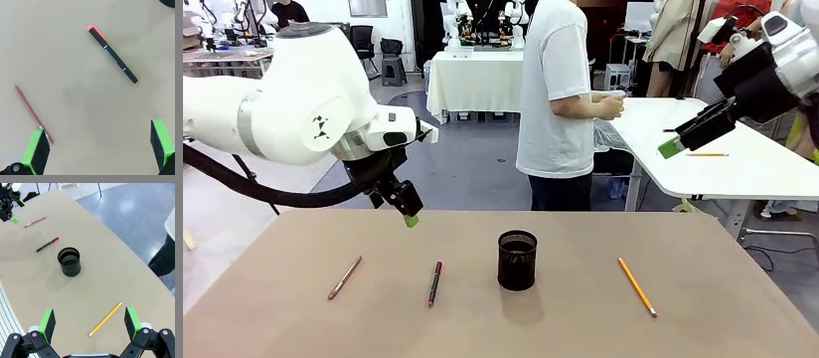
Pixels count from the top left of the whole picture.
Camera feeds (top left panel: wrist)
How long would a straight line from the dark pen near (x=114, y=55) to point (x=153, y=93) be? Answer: approx. 10.3 cm
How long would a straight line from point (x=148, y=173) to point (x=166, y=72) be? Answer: approx. 21.5 cm
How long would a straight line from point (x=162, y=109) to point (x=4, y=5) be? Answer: approx. 39.2 cm
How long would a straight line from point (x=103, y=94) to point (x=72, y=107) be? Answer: approx. 6.7 cm
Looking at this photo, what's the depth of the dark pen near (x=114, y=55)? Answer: approx. 33.2 cm
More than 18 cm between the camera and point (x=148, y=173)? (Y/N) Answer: Y
